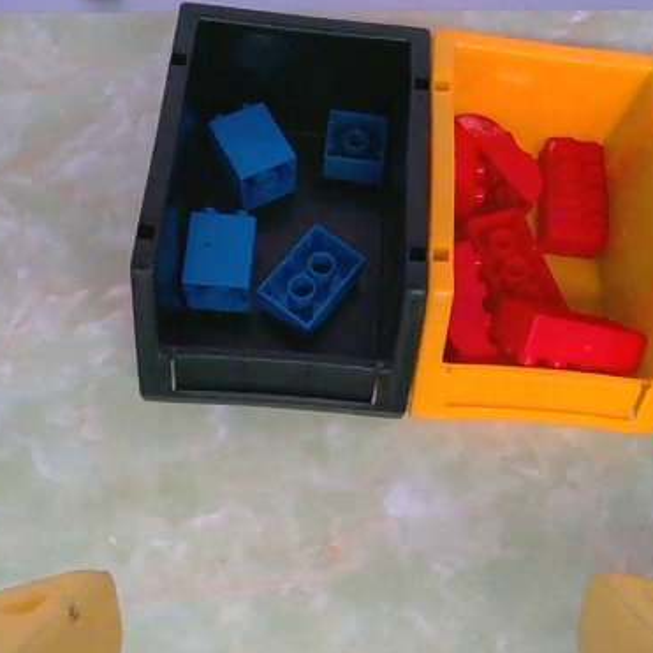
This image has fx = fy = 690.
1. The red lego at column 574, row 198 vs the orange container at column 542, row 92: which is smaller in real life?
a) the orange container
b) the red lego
b
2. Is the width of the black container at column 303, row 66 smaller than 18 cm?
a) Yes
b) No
a
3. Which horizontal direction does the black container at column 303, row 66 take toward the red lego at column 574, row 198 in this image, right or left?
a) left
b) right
b
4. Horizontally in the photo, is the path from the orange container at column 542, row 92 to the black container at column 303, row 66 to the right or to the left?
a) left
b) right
a
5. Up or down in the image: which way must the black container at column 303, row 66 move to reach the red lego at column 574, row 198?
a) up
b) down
b
